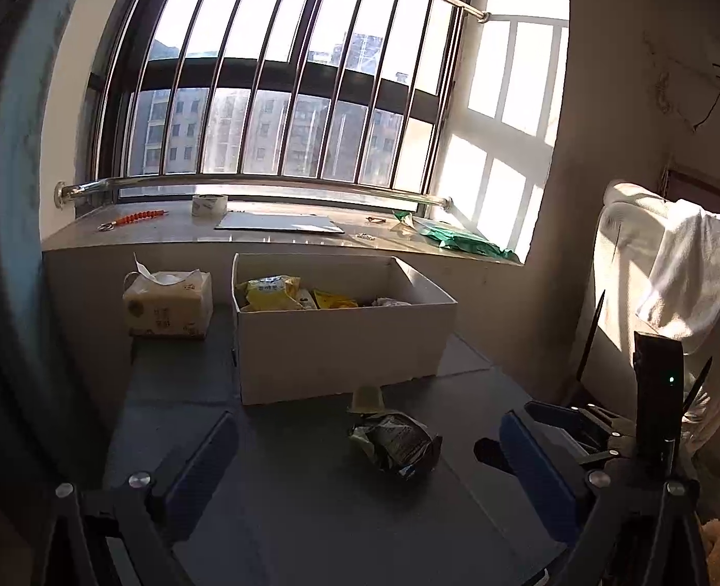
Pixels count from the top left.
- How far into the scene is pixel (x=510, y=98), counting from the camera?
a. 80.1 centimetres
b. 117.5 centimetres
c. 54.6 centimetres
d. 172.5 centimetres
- a. 80.1 centimetres
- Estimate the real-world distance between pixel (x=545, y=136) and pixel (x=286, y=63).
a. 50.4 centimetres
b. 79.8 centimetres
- b. 79.8 centimetres
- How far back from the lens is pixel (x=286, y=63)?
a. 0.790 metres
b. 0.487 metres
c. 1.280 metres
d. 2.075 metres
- a. 0.790 metres
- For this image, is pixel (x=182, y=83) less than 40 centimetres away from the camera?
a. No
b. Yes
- a. No
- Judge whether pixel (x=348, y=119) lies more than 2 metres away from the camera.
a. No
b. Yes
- a. No
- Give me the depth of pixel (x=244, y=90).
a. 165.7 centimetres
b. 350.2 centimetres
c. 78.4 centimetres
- c. 78.4 centimetres
